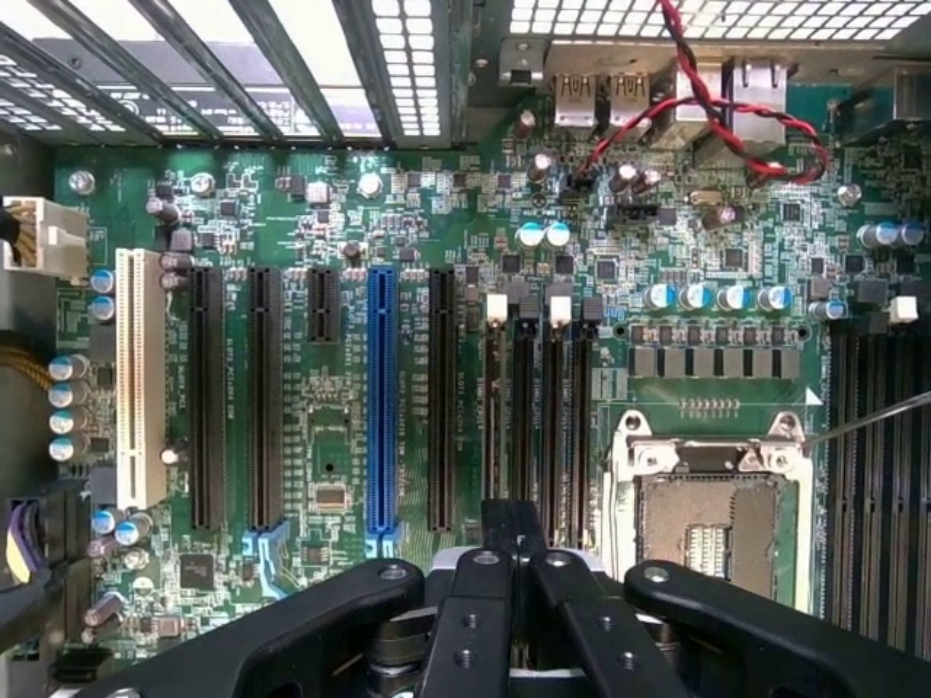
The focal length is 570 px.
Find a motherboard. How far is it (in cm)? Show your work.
Position in the image: (344, 348)
Endpoints: (56, 400), (830, 346)
Size in pixels = √((830 - 56)² + (400 - 346)²) = 776 px
True size ≈ 27.3 cm
Depth = focal length × true size / size in pixels = 570 × 27.3 / 776 = 20.1 cm
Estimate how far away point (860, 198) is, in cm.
20.5
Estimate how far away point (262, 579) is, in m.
0.190
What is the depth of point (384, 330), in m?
0.196
